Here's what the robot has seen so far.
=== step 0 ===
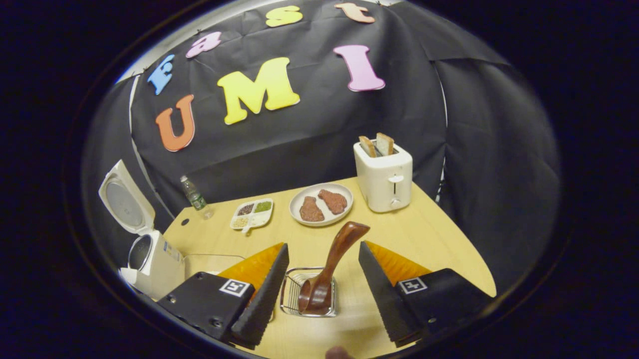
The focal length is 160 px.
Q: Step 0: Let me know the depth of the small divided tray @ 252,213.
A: 51.7 cm
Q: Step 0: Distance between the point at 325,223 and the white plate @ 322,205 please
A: 9.8 cm
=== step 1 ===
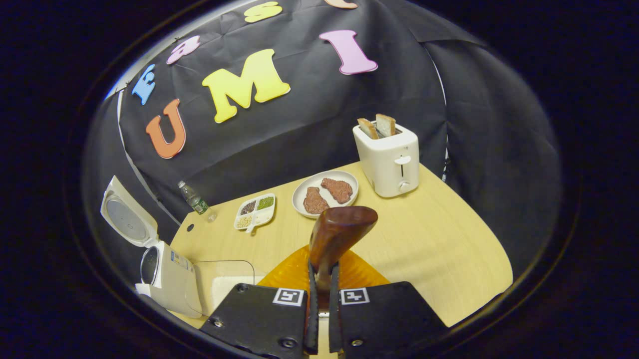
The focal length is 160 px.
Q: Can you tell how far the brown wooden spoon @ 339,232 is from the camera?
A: 7.6 cm
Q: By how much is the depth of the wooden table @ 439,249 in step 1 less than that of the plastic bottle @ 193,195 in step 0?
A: 27.1 cm
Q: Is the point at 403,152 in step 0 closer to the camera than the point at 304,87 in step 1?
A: Yep
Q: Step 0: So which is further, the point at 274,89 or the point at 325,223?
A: The point at 274,89
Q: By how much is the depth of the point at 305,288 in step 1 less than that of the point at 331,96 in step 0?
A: 49.2 cm
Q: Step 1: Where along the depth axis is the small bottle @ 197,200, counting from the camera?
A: 48.3 cm
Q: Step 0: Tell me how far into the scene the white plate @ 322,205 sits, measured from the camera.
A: 49.5 cm
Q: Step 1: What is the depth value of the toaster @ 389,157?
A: 30.2 cm
